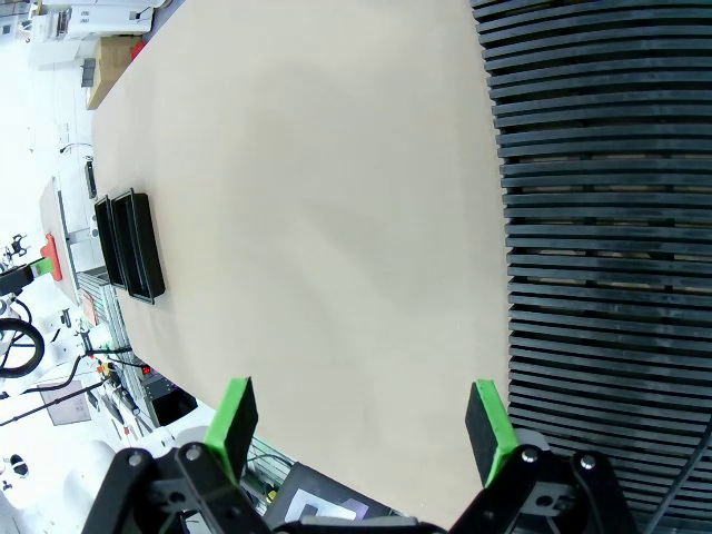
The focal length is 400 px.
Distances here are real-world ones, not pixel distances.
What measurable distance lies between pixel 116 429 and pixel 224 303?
8.478 feet

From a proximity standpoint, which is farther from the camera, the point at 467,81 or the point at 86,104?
the point at 86,104

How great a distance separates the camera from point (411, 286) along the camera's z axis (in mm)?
280

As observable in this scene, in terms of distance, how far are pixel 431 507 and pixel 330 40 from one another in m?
0.412

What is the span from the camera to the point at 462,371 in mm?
269

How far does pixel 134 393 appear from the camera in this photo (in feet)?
5.586

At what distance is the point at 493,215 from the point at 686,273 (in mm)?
118

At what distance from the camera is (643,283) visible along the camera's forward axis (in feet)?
0.510

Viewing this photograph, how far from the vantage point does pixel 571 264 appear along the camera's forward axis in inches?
7.08

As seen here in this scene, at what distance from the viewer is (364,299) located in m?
0.314

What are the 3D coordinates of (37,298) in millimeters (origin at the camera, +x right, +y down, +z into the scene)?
(-2240, 146, 2168)

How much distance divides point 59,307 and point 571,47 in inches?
122.17

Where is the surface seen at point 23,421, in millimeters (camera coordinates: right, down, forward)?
(-2512, 1087, 2115)

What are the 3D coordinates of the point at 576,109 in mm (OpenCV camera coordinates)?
(107, -81, 159)

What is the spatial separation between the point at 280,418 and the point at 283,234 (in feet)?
0.762

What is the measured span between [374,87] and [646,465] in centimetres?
30.0

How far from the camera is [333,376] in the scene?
365mm

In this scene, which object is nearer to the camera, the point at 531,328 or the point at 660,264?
the point at 660,264

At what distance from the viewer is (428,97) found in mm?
231

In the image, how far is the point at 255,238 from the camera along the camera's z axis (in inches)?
15.44

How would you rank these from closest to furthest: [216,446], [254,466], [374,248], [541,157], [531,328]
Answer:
[216,446] < [541,157] < [531,328] < [374,248] < [254,466]

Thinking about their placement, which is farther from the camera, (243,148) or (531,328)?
(243,148)

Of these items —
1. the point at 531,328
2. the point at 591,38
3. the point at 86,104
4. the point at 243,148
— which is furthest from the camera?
the point at 86,104
